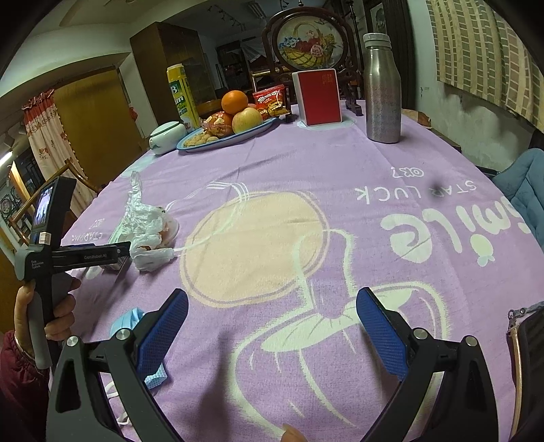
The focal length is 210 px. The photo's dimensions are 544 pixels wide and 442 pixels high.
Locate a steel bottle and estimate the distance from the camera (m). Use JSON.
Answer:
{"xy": [383, 92], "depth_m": 0.269}

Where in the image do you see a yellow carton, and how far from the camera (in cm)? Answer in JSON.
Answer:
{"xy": [182, 99], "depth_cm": 55.5}

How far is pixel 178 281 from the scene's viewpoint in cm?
18.5

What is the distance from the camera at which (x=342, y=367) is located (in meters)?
0.106

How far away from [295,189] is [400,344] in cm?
21.8

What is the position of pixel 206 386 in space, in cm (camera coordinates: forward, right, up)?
(10.9, -4.6, -10.5)

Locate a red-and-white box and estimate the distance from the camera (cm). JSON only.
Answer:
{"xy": [318, 97], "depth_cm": 41.0}

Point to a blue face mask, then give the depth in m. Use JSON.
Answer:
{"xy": [125, 321], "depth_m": 0.132}

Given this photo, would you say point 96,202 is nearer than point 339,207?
No

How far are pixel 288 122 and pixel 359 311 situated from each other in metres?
0.537

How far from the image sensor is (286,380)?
0.106 m

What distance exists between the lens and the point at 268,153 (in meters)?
0.365

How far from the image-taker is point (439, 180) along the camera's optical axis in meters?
0.215

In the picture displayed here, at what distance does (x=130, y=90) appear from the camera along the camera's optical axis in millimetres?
1650

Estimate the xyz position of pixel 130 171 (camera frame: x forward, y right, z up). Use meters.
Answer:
(0.556, -0.474, 0.200)

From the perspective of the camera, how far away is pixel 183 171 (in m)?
0.402

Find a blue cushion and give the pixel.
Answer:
(527,184)

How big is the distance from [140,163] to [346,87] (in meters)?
0.705

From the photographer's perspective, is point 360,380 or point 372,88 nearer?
point 360,380

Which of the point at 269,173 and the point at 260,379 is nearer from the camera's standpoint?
the point at 260,379

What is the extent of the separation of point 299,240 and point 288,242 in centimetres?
1.0

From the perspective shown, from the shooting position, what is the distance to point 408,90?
3.714 feet
